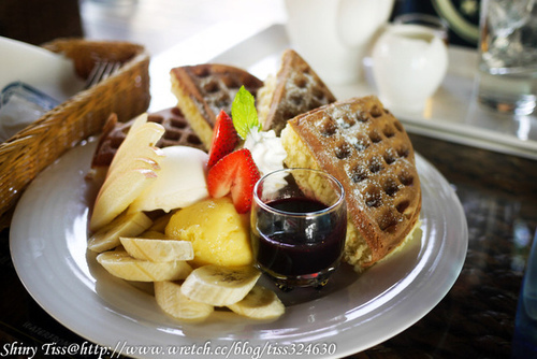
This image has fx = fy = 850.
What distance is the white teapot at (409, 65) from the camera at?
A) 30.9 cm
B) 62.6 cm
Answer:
B
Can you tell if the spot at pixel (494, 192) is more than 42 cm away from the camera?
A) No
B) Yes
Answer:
B
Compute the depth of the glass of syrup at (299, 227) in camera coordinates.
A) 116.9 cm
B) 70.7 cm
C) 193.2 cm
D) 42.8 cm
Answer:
D
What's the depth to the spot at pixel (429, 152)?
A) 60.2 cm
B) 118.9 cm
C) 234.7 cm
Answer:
A
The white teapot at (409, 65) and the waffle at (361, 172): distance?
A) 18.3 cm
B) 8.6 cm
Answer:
A
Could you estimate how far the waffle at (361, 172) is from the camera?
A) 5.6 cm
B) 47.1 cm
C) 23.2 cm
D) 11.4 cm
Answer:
B
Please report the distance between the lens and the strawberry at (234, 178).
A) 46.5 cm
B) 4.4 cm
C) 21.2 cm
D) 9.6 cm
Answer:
A
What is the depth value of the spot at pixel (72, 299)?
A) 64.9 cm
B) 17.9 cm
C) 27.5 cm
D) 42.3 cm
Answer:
D
